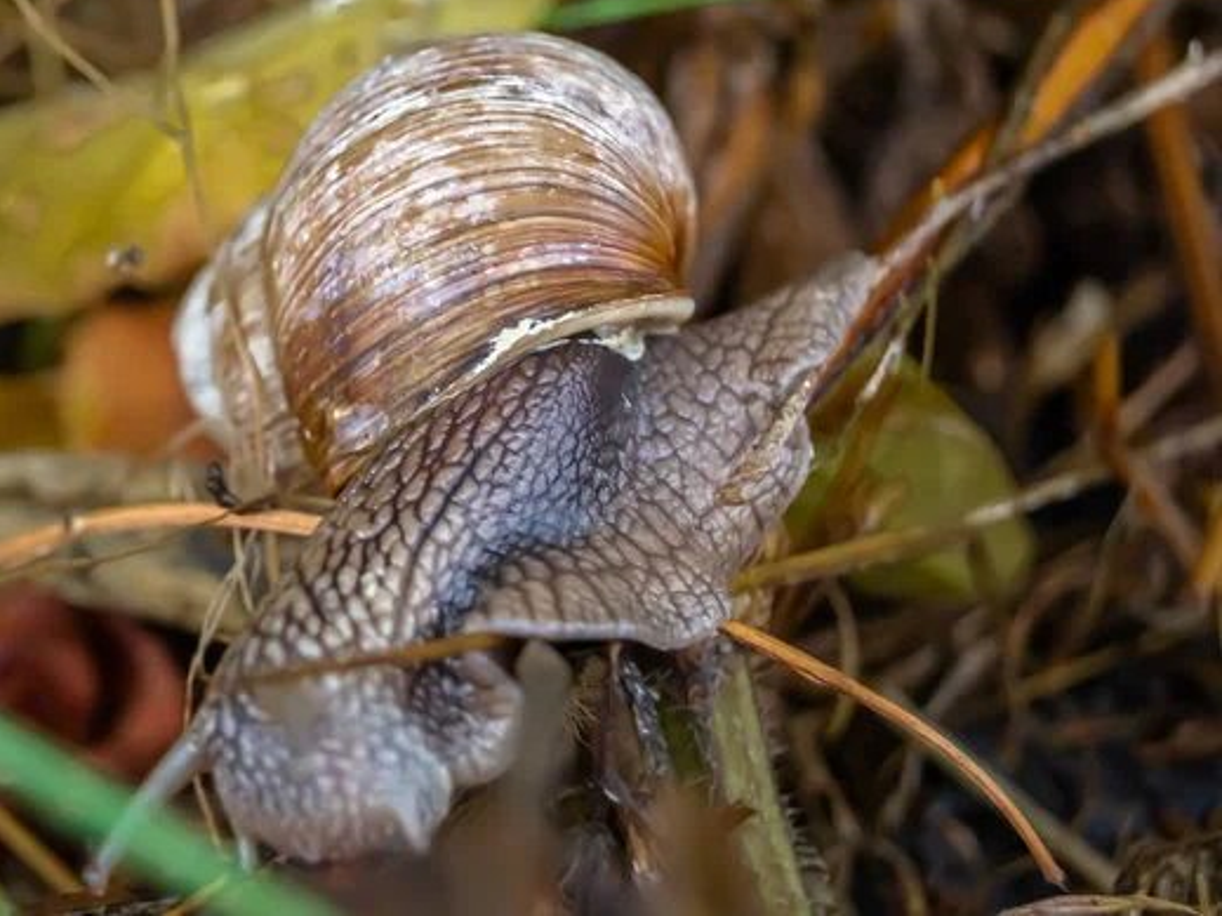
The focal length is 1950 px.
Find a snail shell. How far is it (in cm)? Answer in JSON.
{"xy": [439, 246], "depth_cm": 12.6}
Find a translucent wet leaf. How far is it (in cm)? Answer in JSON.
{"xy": [926, 493], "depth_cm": 15.0}
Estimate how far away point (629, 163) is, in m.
0.131
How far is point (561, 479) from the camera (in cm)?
12.7
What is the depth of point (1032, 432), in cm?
17.0
